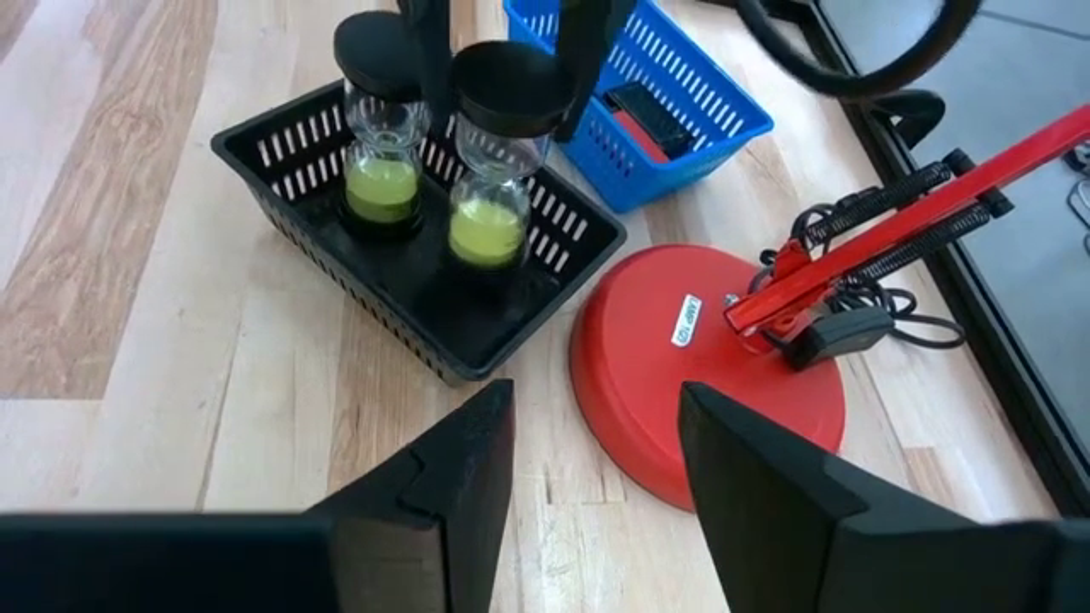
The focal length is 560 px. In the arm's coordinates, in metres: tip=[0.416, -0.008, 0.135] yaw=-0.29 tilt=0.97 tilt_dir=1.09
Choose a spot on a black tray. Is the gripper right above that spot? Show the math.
Black tray: pixel (341, 280)
Spot straight below the gripper: (477, 546)
Gap right in the picture ≈ -0.075 m
Gap up in the picture ≈ 0.111 m
Picture right, in the arm's axes = (cos(yaw), sin(yaw)) = (cos(-0.29), sin(-0.29)) = (0.958, -0.286)
Picture up, in the arm's axes = (-sin(yaw), cos(yaw)) = (0.286, 0.958)
Move = gap right × picture right + gap up × picture up = -0.075 × (0.958, -0.286) + 0.111 × (0.286, 0.958) = (-0.040, 0.128) m
New position = tip + move = (0.416, -0.008) + (-0.040, 0.128) = (0.376, 0.120) m
Distance to move = √((-0.040)² + 0.128²) = 0.134 m
Lined up (within 0.02 m)? 0.134 ≥ 0.02, so no
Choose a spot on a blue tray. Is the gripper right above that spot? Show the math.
Blue tray: pixel (683, 85)
Spot straight below the gripper: (477, 546)
Gap right in the picture ≈ 0.117 m
Gap up in the picture ≈ 0.295 m
Picture right, in the arm's axes = (cos(yaw), sin(yaw)) = (cos(-0.29), sin(-0.29)) = (0.958, -0.286)
Picture up, in the arm's axes = (-sin(yaw), cos(yaw)) = (0.286, 0.958)
Move = gap right × picture right + gap up × picture up = 0.117 × (0.958, -0.286) + 0.295 × (0.286, 0.958) = (0.196, 0.249) m
New position = tip + move = (0.416, -0.008) + (0.196, 0.249) = (0.612, 0.241) m
Distance to move = √(0.196² + 0.249²) = 0.317 m
Lined up (within 0.02 m)? 0.317 ≥ 0.02, so no
